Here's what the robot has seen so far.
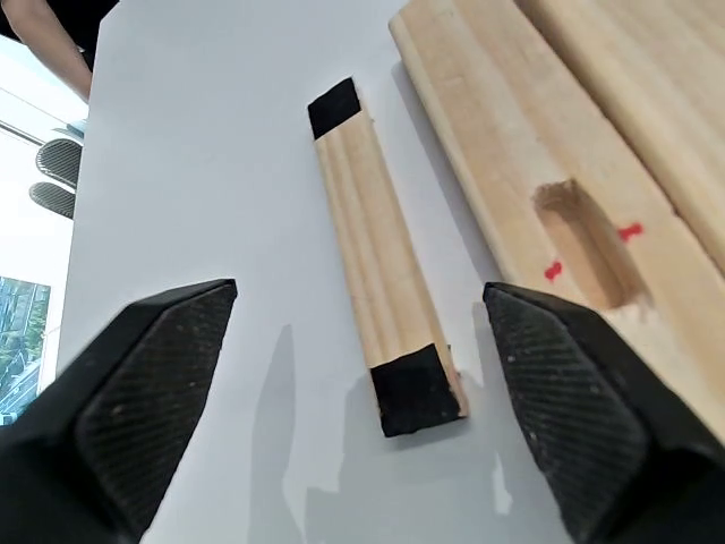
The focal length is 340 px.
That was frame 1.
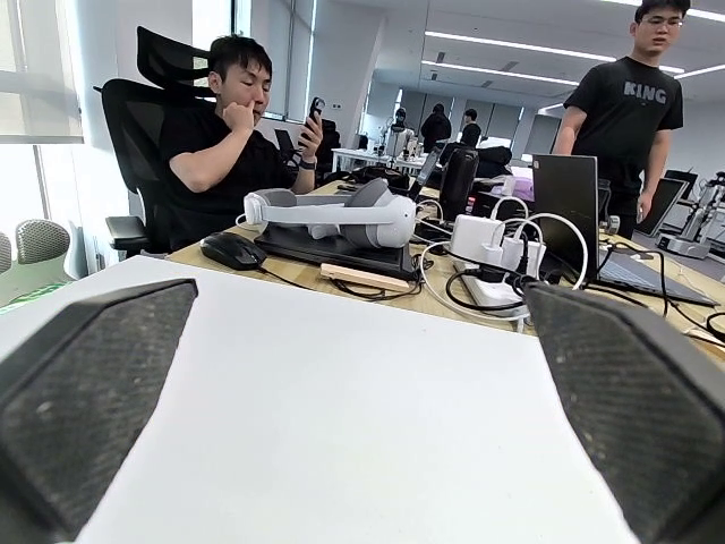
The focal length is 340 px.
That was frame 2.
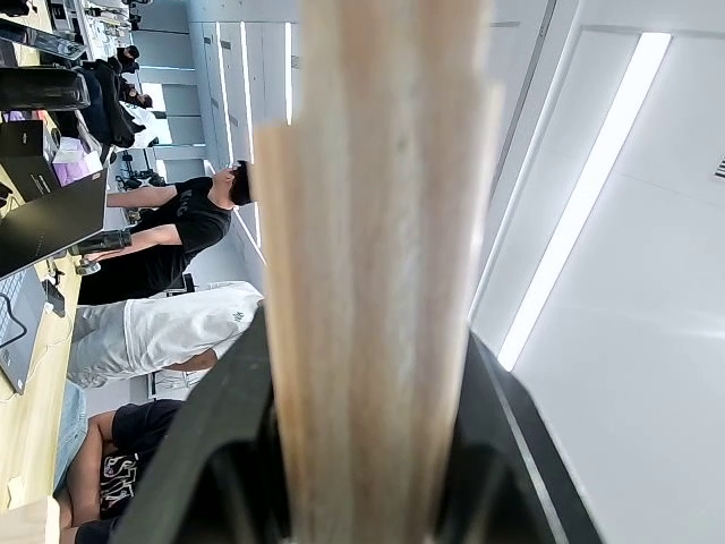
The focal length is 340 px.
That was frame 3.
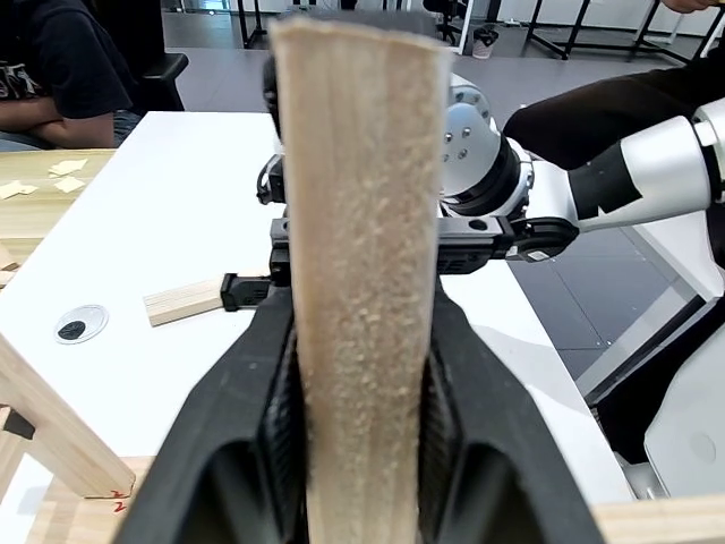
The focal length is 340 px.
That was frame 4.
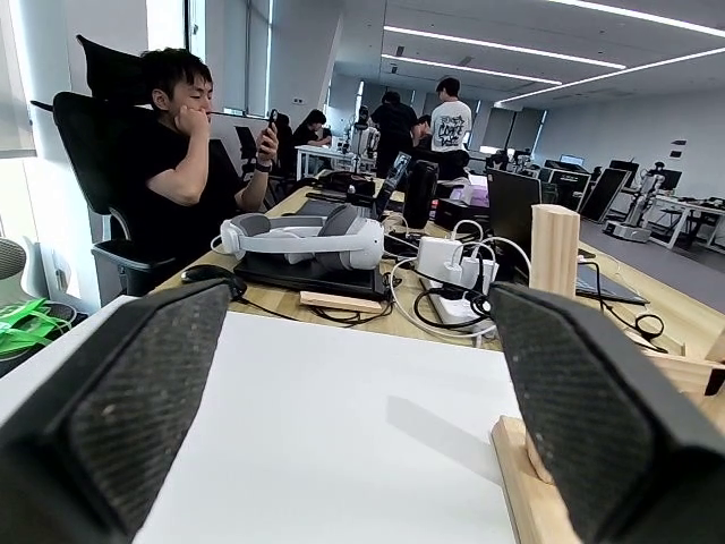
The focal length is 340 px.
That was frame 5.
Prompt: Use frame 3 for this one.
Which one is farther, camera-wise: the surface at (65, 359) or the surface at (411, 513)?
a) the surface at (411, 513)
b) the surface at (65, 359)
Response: b

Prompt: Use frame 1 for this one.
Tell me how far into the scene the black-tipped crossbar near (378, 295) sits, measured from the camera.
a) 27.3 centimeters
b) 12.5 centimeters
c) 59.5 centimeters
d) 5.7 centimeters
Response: b

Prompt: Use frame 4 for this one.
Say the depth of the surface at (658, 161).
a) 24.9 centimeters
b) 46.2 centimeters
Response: a

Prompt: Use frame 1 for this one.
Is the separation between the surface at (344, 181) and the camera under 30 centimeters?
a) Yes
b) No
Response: a

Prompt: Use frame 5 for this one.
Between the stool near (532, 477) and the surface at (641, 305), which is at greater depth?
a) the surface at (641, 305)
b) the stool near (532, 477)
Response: a

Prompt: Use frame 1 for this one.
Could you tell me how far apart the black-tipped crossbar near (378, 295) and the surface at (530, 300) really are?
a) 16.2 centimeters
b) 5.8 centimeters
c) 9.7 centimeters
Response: b

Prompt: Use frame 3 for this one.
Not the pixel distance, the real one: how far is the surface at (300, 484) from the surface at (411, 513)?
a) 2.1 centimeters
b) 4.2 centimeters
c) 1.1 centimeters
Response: a

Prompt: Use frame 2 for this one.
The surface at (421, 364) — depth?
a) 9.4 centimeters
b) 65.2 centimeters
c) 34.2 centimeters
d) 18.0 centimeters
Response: c

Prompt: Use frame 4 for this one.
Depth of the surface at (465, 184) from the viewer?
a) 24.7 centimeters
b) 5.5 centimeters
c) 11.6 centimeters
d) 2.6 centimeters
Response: a

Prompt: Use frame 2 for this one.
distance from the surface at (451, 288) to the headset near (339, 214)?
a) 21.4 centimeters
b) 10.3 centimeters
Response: a

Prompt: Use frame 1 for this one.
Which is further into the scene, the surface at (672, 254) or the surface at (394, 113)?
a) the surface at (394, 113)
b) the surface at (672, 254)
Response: a

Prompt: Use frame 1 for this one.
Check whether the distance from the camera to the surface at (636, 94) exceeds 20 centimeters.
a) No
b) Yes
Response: a

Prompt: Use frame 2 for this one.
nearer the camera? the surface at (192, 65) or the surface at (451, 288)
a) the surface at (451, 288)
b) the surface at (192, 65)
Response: a

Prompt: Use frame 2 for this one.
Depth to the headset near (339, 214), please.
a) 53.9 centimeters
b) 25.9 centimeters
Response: a

